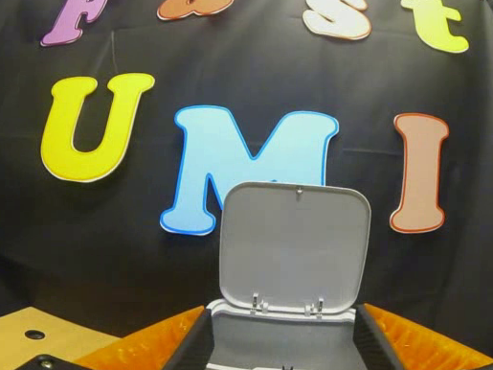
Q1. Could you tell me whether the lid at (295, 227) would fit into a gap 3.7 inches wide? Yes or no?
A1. No

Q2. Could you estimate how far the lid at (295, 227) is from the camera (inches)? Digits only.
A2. 15.7

